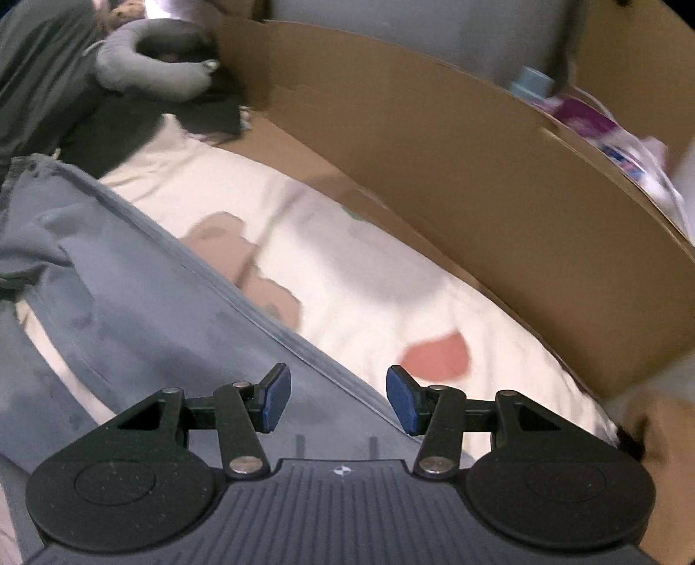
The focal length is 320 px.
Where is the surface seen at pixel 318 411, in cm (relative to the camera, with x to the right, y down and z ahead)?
(-2.2, 9.9, 24.8)

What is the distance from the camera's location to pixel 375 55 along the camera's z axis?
0.312 meters

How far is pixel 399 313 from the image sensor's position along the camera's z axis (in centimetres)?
31.1

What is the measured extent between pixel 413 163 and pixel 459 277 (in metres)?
0.150

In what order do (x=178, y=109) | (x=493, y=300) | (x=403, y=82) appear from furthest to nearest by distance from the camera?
1. (x=178, y=109)
2. (x=493, y=300)
3. (x=403, y=82)

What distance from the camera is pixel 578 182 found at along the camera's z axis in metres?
0.199

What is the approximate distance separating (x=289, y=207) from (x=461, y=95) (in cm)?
23.8

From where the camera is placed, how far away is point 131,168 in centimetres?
38.1

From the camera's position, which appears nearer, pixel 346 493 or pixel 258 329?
pixel 346 493

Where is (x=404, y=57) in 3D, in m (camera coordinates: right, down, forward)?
(0.067, -0.261, 0.287)

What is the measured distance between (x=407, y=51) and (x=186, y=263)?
0.336 metres

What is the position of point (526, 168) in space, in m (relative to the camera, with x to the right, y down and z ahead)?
(0.164, -0.109, 0.242)

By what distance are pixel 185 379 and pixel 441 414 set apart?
0.784ft

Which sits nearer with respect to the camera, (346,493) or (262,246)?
(346,493)

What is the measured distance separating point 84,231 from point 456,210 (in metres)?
0.476

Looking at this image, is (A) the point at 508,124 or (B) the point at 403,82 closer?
(A) the point at 508,124

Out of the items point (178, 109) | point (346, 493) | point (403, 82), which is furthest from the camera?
point (178, 109)

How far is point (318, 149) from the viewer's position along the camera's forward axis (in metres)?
0.493

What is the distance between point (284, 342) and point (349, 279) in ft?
0.311

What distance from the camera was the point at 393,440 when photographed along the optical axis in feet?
0.782

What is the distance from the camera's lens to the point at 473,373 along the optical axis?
0.281 meters

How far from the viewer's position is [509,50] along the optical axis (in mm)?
260

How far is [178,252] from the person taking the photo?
313 mm
